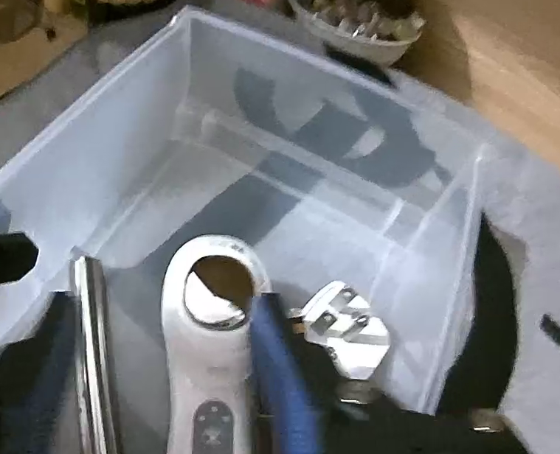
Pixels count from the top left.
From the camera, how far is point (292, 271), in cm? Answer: 22.5cm
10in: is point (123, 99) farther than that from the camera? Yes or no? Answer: no
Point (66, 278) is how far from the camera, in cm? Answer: 19.3cm
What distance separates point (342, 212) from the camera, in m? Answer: 0.253m
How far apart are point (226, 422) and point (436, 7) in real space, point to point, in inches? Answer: 14.0in
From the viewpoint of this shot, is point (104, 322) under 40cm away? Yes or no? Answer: yes
